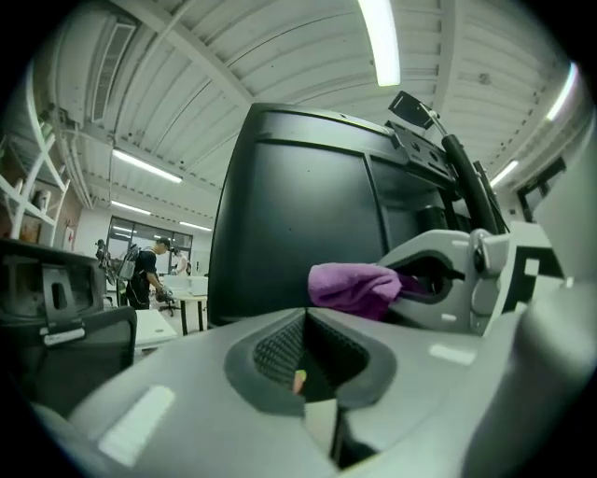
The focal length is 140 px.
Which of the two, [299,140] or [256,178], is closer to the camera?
[256,178]

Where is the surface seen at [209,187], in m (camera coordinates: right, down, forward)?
(-1.927, -1.092, 2.570)

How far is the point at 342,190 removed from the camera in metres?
0.24

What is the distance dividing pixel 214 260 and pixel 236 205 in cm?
9.0

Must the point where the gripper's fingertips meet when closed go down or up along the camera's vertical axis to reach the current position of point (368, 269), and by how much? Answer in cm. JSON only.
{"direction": "up", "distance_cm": 2.2}

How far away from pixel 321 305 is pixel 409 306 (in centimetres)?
8.9

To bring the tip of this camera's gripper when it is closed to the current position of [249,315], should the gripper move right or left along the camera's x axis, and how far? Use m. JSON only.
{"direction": "left", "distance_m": 0.077}

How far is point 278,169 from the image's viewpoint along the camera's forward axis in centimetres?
23.3

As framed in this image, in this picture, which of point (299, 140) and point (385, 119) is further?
point (385, 119)

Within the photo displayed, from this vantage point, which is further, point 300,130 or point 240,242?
point 300,130

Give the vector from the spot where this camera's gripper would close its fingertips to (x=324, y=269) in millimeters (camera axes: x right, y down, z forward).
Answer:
(16, -22, 34)

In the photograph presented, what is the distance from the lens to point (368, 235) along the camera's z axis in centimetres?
22.3

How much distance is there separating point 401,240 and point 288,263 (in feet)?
0.70

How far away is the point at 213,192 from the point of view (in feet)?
8.75

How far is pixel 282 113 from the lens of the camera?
287mm

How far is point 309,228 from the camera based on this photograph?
0.21m

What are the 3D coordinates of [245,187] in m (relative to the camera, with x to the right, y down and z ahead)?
(-0.091, -0.085, 0.215)

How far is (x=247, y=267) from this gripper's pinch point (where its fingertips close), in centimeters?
11.2

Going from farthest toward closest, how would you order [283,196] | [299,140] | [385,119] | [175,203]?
[175,203] → [385,119] → [299,140] → [283,196]

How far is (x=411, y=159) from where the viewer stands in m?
0.18

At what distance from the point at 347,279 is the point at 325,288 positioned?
2.4 cm

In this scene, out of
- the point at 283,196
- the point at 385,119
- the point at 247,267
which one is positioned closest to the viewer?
the point at 247,267

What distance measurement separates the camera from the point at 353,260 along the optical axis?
0.21 metres

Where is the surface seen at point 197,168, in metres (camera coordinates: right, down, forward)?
(-1.883, -1.283, 2.067)

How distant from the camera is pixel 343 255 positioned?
207 mm

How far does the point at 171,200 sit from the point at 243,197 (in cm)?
436.5

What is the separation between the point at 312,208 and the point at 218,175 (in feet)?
9.65
